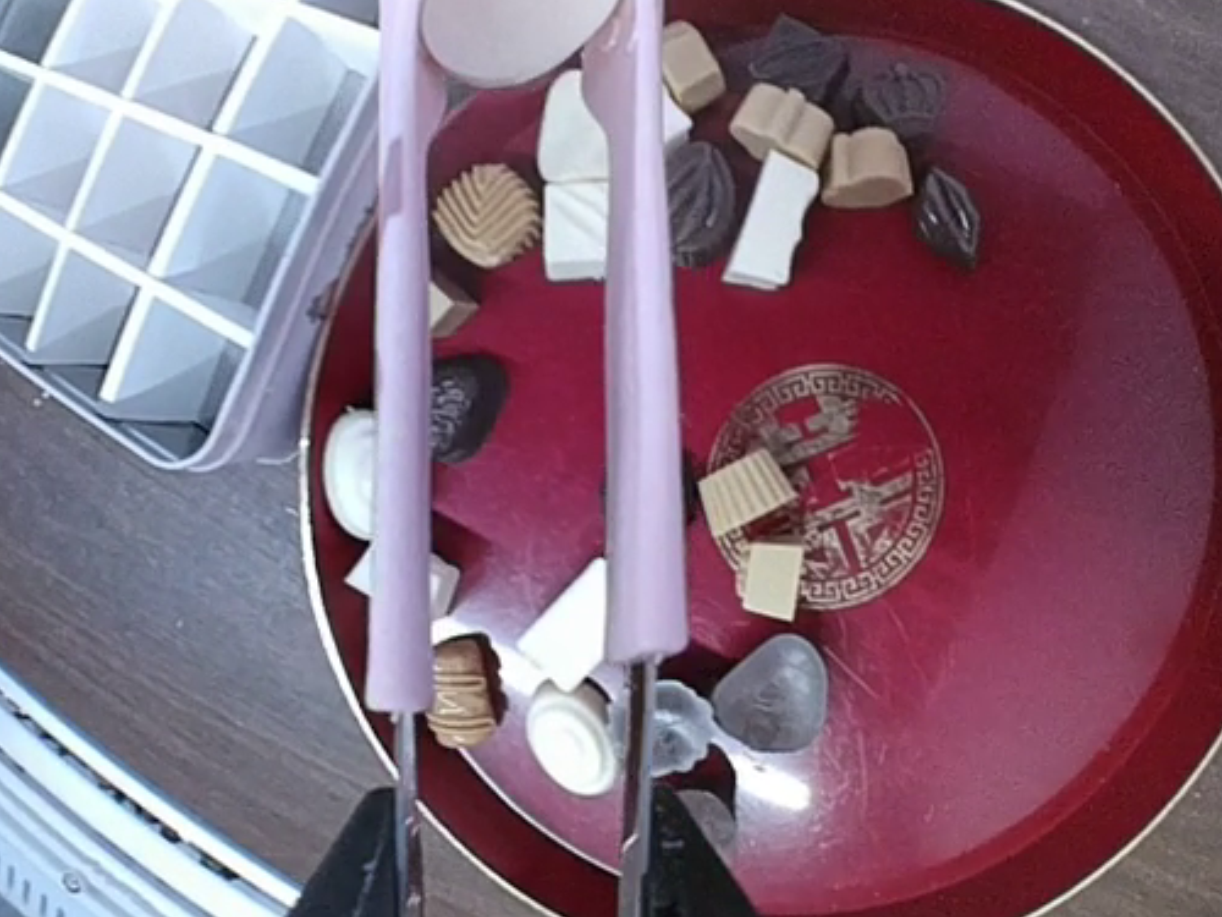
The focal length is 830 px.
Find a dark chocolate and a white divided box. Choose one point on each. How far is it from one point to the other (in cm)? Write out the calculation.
Dark chocolate: at (700, 177), depth ~ 22.0 cm
White divided box: at (145, 187), depth ~ 26.1 cm
Offset in the image plane ~ 17.7 cm
Depth offset = 26.1 - 22.0 = 4.1 cm
Straight-line distance = sqrt(offset in the image plane**2 + depth offset**2) = sqrt(17.7**2 + 4.1**2) = 18.2 cm
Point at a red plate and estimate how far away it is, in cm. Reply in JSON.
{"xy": [1042, 568], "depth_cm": 20.6}
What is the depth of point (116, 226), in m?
0.256
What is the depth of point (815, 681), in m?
0.204
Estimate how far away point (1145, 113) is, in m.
0.182
